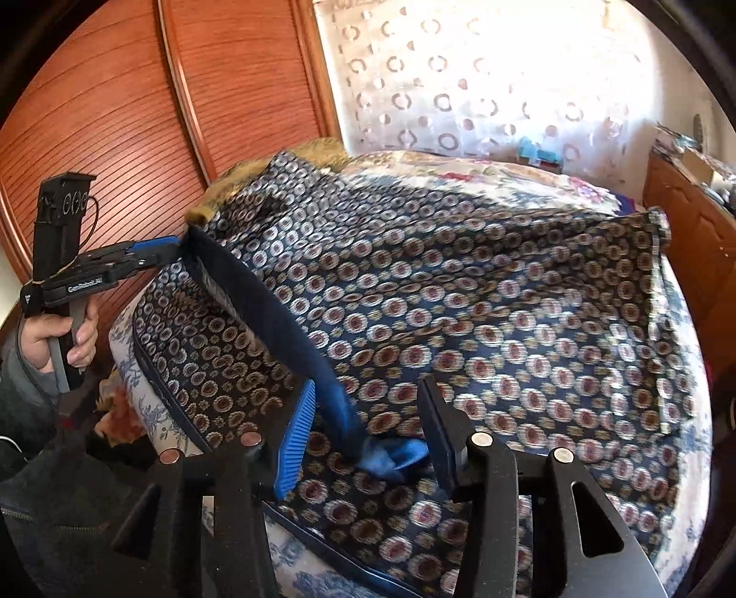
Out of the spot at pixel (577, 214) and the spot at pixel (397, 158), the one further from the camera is the spot at pixel (397, 158).
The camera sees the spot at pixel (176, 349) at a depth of one hundred ninety-two millimetres.
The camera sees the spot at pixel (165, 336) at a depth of two hundred four millimetres.
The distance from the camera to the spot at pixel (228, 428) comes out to one hundred forty millimetres.
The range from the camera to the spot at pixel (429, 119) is one thousand six hundred eighty-six millimetres.
